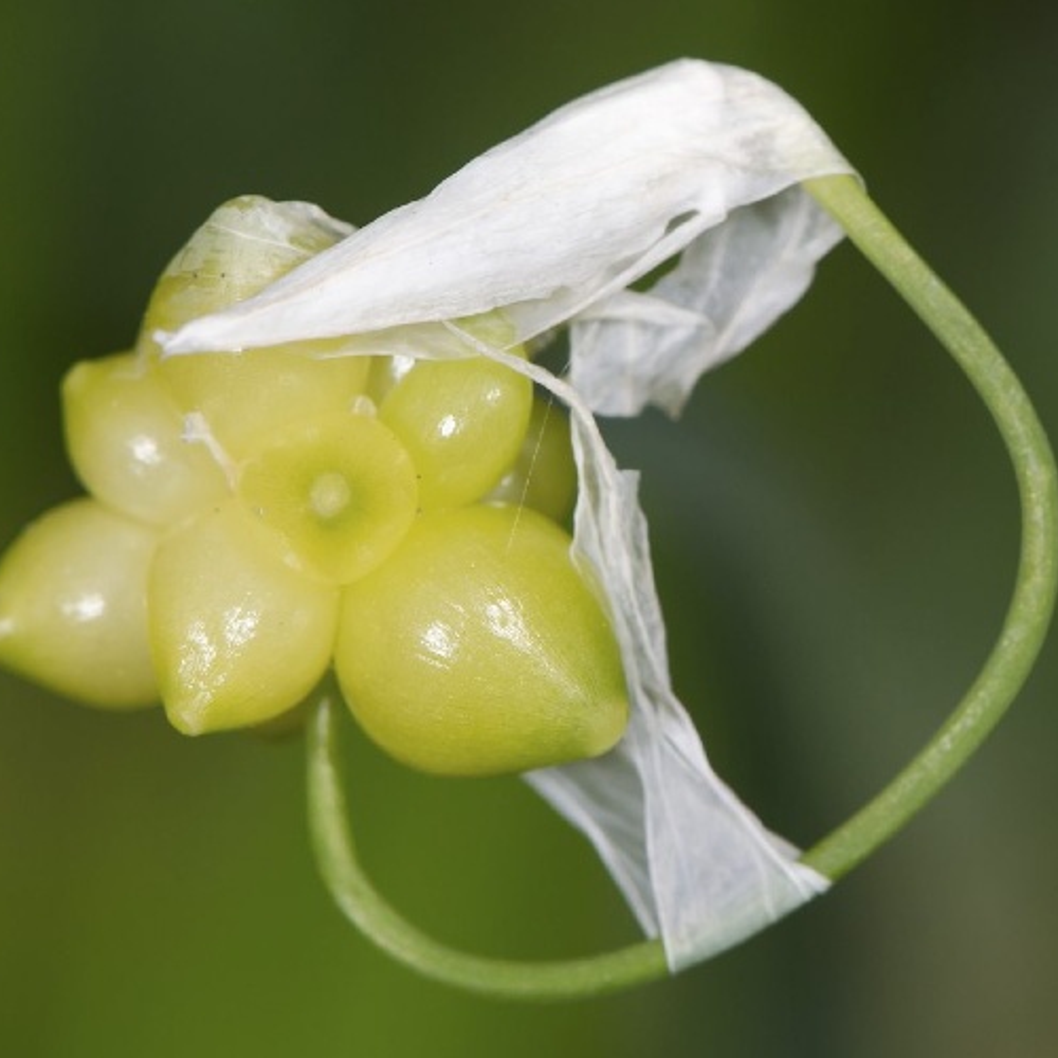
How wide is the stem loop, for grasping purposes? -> 1.4 centimetres.
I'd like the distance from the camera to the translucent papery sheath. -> 5.0 centimetres.
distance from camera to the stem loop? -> 4.6 centimetres.
